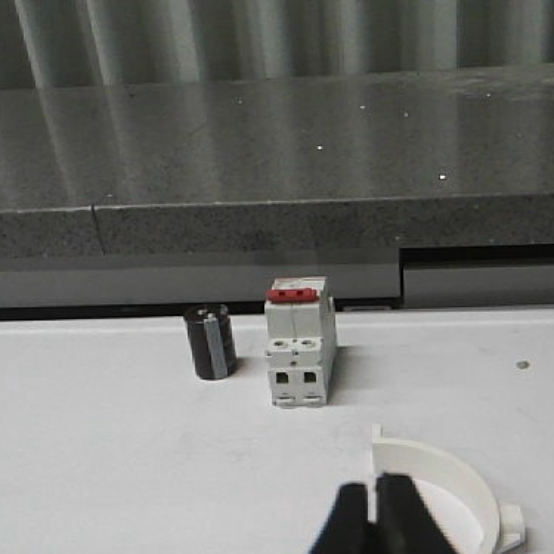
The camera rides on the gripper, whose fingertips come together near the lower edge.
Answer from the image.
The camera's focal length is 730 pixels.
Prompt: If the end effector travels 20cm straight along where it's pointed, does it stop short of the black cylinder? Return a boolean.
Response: true

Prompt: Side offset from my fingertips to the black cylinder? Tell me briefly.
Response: Estimate: 11.2cm left.

